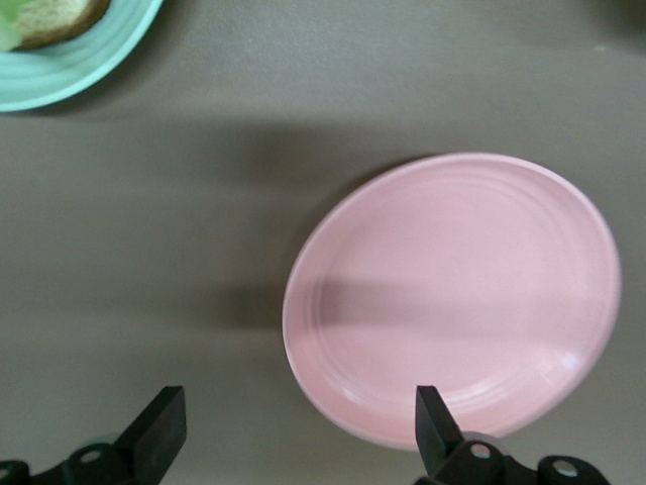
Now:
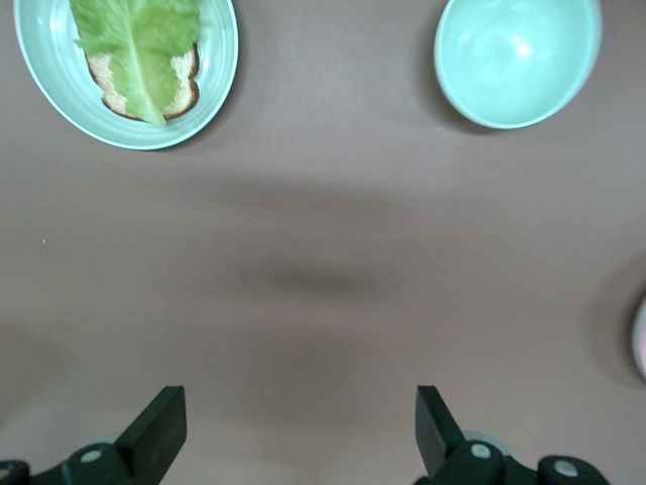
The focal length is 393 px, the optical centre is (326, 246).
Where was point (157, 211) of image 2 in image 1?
[64, 233]
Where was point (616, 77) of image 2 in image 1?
out of view
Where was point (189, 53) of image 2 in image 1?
out of view
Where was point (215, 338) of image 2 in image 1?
[196, 431]
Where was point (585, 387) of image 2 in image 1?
out of view
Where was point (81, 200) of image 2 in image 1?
out of view
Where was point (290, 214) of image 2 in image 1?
[315, 225]
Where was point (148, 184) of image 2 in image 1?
[37, 182]
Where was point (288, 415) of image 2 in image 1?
out of view
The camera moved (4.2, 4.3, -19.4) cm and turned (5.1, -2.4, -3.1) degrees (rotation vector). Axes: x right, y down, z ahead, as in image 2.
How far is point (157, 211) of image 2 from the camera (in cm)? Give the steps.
Match in image 1: (64, 233)
Lens distortion: small
Corrected for the turn = (64, 233) rotated by (-5.1, 2.4, 3.1) degrees = (87, 255)
Parallax in x = 87 − 157 = -70 px
Pixels from centre = 87 − 326 = -239 px
Depth = (focal length × move right − pixels from centre × move ahead) / parallax = (393 × 4.2 − (-239) × (-19.4)) / (-70) = (1650.6 − 4636.6) / (-70) = -2986 / (-70) = 42.7 cm
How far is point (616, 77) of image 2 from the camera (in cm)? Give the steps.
Match in image 1: out of view, so can't triangulate
Estimated depth ≈ 38.4 cm
